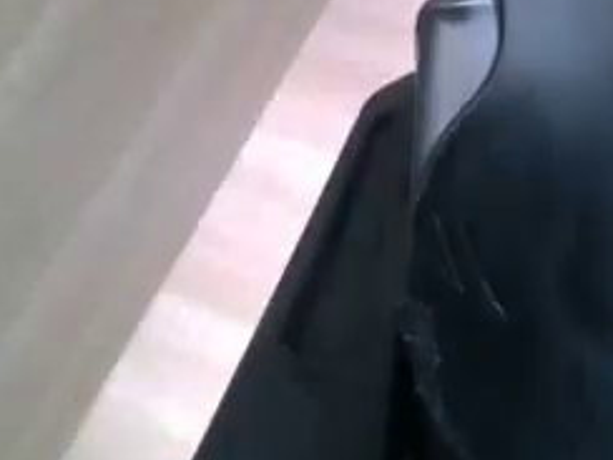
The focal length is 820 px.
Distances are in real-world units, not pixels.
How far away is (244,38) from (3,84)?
20.4 cm

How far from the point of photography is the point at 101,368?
57.3 centimetres

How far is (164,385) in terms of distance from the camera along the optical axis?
566 millimetres

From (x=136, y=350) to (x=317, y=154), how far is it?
0.177 m

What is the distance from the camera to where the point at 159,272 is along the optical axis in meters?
0.589

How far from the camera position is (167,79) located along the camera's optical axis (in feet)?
1.746

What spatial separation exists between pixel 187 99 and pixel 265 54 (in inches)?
3.52

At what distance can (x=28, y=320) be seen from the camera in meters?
0.502

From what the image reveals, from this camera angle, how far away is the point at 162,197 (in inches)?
22.17

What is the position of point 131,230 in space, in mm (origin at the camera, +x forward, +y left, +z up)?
(550, 106, 2)

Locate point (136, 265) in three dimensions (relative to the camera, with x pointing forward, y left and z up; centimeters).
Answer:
(56.6, 10.6, -2.1)

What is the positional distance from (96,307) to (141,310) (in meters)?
0.046

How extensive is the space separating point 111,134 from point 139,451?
0.198 meters

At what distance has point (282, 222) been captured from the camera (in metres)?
0.588

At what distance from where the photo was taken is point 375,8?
0.640 metres

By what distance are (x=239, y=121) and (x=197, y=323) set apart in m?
0.146

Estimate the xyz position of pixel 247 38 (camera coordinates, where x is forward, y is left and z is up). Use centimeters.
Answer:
(59.3, 4.1, 13.6)

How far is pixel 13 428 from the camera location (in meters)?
0.525
